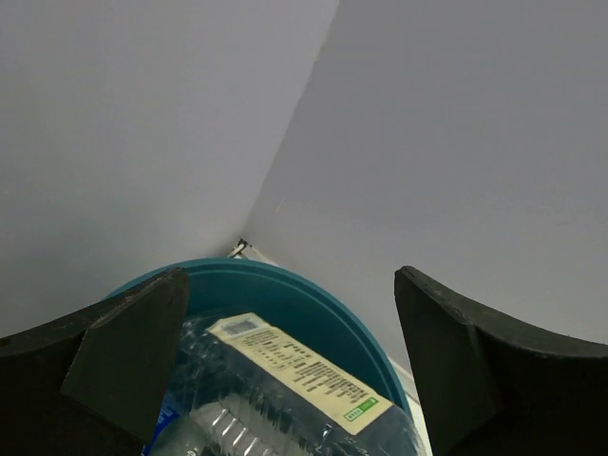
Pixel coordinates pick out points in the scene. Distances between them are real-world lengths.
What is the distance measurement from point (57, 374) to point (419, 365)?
100 mm

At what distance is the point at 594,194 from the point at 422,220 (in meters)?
0.177

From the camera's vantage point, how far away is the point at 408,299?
13.3cm

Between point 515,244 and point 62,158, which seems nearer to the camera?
point 62,158

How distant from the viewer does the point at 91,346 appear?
0.084 metres

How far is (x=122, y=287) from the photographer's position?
258 millimetres

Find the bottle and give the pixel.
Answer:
[275,380]

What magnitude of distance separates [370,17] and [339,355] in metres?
0.336

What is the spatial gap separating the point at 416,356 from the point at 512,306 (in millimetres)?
413

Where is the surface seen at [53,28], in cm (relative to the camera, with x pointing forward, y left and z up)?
(17.9, 12.3, 10.0)

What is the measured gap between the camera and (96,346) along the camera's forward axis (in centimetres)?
8.6

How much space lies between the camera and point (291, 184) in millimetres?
551

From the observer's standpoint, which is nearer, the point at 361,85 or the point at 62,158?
the point at 62,158

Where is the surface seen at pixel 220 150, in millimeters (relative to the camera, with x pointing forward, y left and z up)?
(400, 92, 89)

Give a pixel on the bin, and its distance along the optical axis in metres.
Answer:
(313, 318), 0.328 metres

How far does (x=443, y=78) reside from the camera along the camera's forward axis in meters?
0.378

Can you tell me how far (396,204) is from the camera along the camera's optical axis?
0.480 m

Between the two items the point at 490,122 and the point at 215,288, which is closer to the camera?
the point at 215,288

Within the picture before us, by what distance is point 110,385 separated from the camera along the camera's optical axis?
9.2 centimetres
